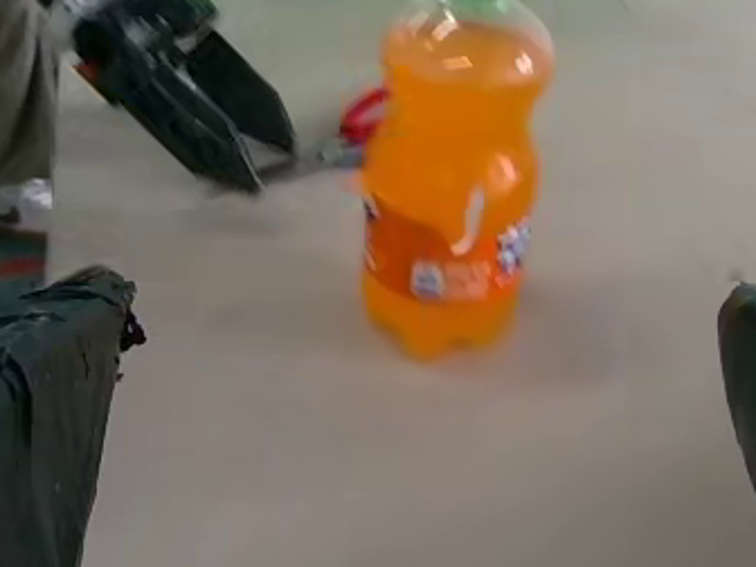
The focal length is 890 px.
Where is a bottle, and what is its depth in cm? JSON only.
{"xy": [457, 145], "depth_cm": 29.3}
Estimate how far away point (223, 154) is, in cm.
39.3
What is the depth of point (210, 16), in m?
0.422
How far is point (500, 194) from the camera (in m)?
0.296
